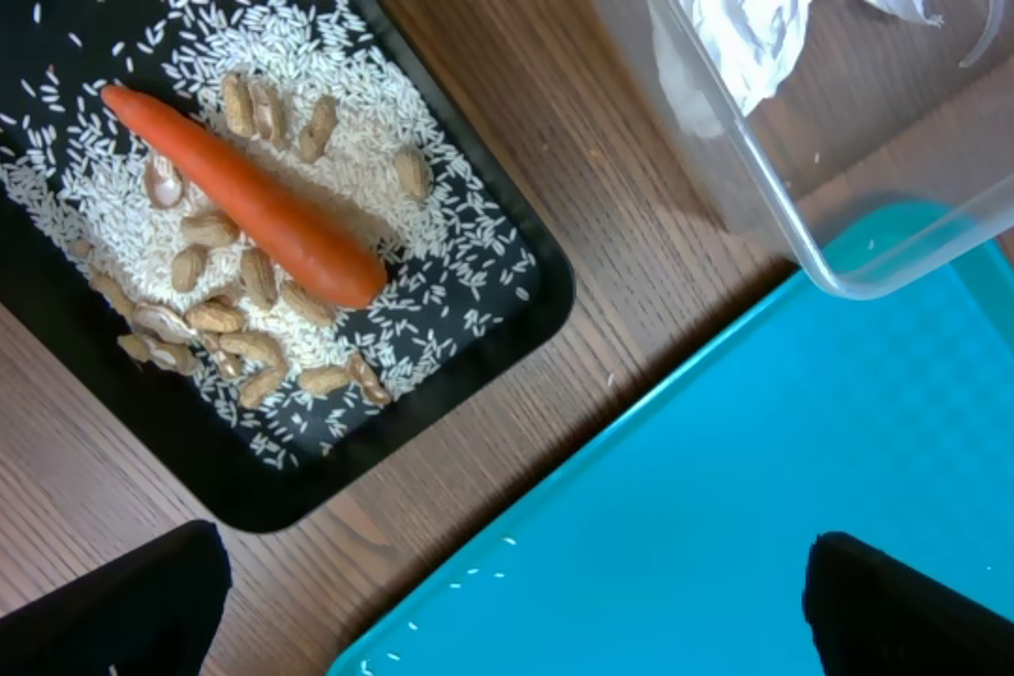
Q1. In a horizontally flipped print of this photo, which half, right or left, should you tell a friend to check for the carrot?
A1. Right.

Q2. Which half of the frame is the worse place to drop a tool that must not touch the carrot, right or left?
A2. Left.

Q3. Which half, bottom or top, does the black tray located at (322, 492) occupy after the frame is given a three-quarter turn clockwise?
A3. Bottom.

